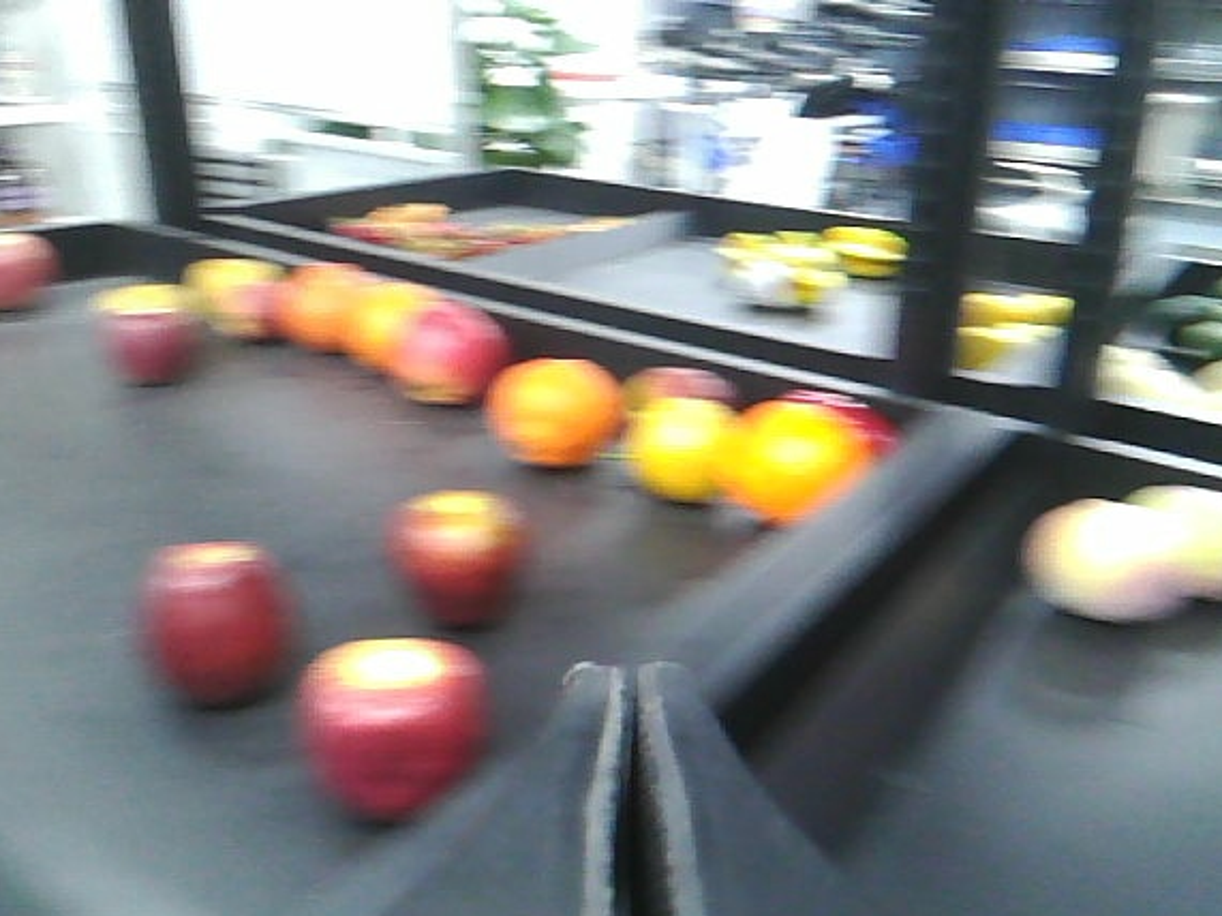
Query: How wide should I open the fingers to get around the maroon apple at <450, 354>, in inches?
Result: 3.7 inches.
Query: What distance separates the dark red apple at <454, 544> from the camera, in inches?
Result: 24.4 inches.
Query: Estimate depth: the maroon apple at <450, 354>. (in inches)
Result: 39.1 inches.
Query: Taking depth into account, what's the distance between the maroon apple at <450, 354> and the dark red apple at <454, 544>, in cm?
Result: 41.1 centimetres.
